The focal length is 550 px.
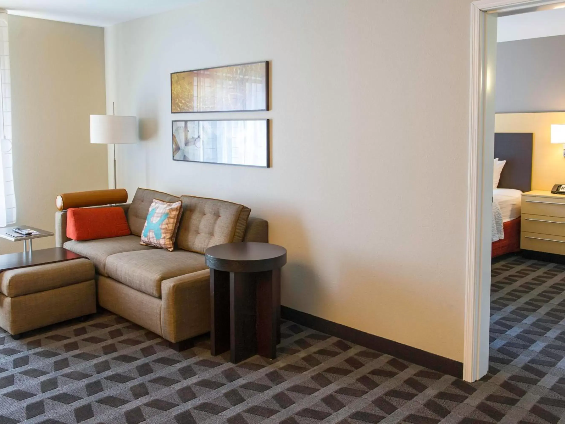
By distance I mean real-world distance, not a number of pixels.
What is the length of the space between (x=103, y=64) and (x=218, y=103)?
2.07 metres

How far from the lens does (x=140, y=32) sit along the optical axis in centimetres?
522

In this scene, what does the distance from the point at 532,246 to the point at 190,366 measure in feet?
14.1

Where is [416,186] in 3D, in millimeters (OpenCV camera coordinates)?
(781, -150, 3179)

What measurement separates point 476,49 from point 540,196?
141 inches

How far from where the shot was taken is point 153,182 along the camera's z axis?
5313mm

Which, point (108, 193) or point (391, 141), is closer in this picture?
point (391, 141)

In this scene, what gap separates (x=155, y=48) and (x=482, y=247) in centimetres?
352

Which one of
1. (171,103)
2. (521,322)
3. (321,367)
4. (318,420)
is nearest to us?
(318,420)

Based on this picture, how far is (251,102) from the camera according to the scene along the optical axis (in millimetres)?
4091

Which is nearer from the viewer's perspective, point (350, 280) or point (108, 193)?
point (350, 280)

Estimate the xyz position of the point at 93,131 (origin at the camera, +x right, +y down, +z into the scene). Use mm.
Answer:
(-1754, -746, 5082)

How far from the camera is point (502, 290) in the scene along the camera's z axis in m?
4.82

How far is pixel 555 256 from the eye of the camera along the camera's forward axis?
5.81m

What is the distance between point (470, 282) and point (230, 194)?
6.97 feet

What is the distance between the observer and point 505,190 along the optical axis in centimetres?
639

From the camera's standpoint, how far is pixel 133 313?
12.4 feet

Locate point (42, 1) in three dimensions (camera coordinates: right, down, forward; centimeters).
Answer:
(-200, -176, 456)

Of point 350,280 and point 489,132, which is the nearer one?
point 489,132

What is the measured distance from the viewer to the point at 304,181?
3817 millimetres

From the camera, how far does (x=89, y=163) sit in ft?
19.0

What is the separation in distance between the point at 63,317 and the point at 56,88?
2.64 meters

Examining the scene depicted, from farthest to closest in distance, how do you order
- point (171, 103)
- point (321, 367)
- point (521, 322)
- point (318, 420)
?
point (171, 103) > point (521, 322) > point (321, 367) > point (318, 420)
